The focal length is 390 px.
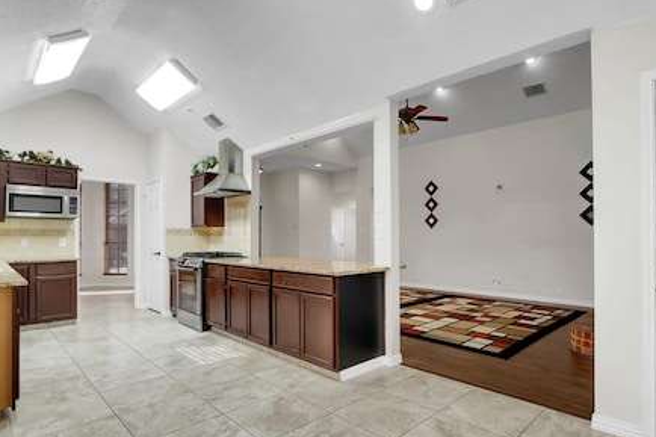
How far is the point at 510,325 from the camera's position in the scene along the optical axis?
4.68 meters

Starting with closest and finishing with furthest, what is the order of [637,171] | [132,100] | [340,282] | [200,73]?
1. [637,171]
2. [340,282]
3. [200,73]
4. [132,100]

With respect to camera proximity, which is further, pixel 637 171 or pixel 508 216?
pixel 508 216

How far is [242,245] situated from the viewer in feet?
19.5

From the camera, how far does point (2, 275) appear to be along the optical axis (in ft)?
9.87

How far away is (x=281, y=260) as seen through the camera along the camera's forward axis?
4.64 metres

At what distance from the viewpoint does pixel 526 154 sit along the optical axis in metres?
6.49

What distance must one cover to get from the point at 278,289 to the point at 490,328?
8.76 ft

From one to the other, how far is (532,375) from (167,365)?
10.9 feet

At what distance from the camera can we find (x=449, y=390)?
2.88m

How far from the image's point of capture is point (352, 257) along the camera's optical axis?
1029 centimetres

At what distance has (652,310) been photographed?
2055 millimetres

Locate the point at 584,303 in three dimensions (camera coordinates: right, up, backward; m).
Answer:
(4.08, -1.35, -5.74)

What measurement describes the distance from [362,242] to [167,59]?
5.77 m

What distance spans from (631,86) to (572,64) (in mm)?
3511

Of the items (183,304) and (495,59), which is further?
(183,304)

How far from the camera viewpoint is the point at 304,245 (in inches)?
377

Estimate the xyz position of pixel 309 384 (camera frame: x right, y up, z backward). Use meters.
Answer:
(-0.14, -1.37, -3.15)

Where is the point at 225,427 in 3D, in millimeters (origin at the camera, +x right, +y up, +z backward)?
(-632, -1326, -2462)

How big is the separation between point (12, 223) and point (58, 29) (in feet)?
10.9

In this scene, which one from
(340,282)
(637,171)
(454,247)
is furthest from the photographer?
(454,247)

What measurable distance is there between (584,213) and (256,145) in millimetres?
5083

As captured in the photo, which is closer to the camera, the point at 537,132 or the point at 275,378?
the point at 275,378
